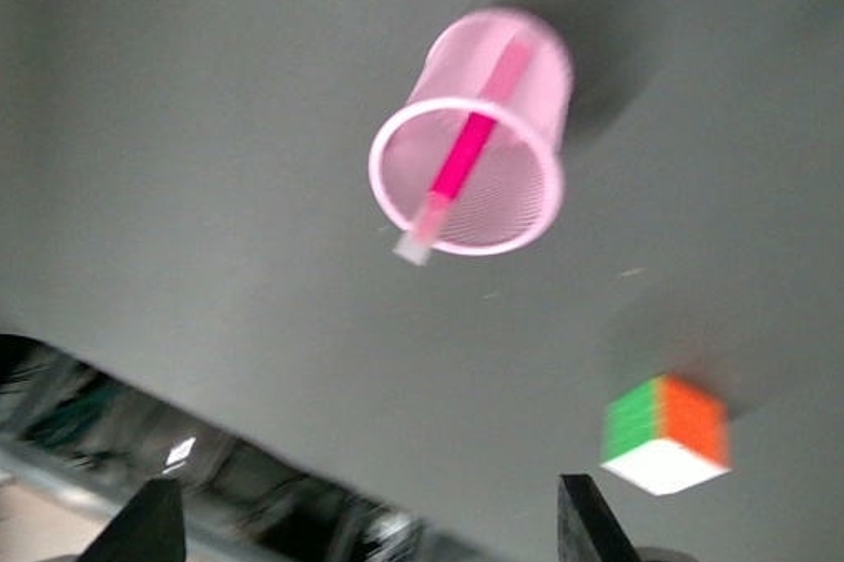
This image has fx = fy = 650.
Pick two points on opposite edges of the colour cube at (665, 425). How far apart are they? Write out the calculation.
Real span ≈ 9.6 cm
Endpoints: (665, 374), (665, 494)
Apparent span = 494 - 374 = 120 px
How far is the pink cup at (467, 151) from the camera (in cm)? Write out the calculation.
Real span ≈ 12.9 cm
Endpoints: (460, 255), (477, 11)
Apparent span = √((477 - 460)² + (255 - 11)²) = 245 px
Depth = focal length · real span / apparent span = 650 · 12.9 / 245 = 34.2 cm
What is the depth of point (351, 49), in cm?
37.6
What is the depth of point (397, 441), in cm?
68.1
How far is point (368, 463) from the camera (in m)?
0.732
